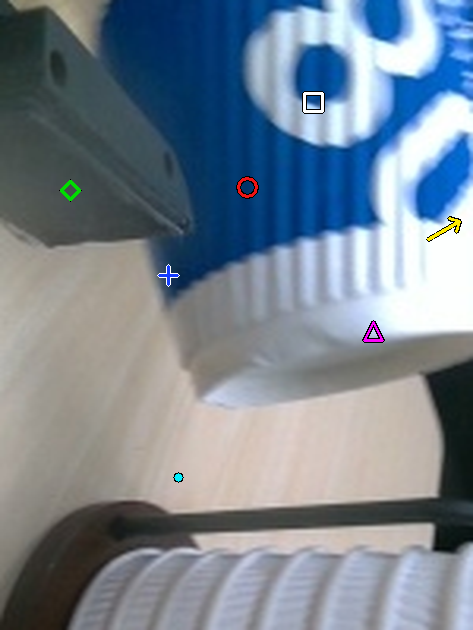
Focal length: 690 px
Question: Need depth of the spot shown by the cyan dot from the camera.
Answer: Around 26.8 centimeters

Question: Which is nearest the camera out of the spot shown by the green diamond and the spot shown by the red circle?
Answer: The spot shown by the green diamond

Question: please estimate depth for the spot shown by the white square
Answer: Around 10.9 centimeters

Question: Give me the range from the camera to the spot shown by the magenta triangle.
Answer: Around 10.5 centimeters

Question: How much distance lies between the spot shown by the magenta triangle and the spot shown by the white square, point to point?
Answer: Around 3.5 centimeters

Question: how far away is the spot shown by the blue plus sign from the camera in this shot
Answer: Around 12.2 centimeters

